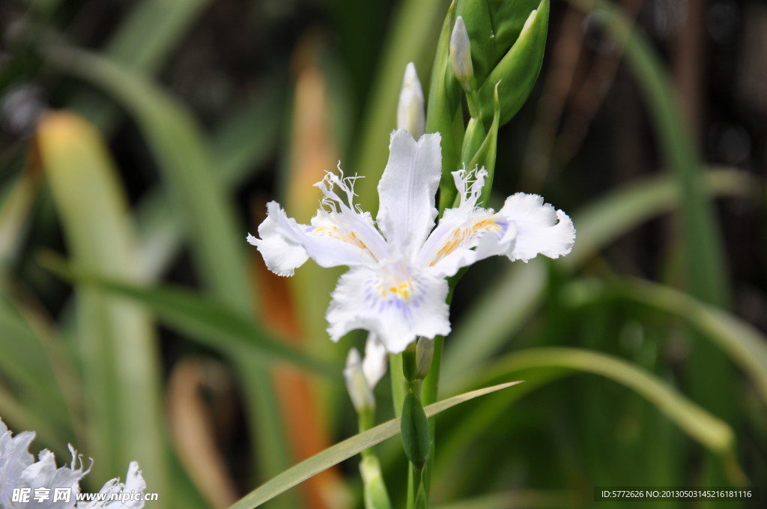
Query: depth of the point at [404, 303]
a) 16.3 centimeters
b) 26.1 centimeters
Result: a
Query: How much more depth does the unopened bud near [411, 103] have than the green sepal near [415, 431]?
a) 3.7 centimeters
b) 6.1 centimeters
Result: a
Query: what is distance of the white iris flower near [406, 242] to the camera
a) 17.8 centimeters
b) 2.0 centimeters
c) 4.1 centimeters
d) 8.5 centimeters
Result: a
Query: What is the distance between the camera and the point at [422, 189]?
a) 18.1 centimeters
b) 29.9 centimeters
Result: a
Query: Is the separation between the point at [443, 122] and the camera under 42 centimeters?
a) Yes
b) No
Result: a
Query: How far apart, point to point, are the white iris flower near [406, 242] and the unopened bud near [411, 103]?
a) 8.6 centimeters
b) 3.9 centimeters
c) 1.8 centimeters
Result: b
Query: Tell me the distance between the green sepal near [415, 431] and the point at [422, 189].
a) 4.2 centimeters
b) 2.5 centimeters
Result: a
